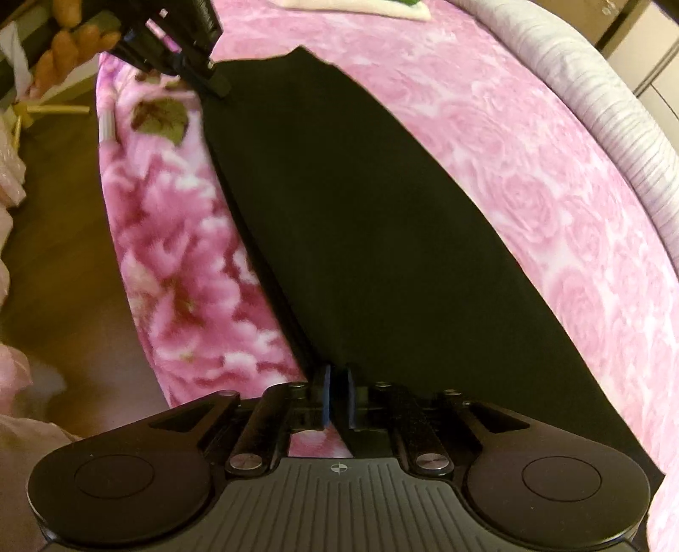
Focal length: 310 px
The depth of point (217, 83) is 0.198 meters.
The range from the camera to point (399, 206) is 0.193 meters.
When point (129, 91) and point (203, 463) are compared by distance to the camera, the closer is point (203, 463).
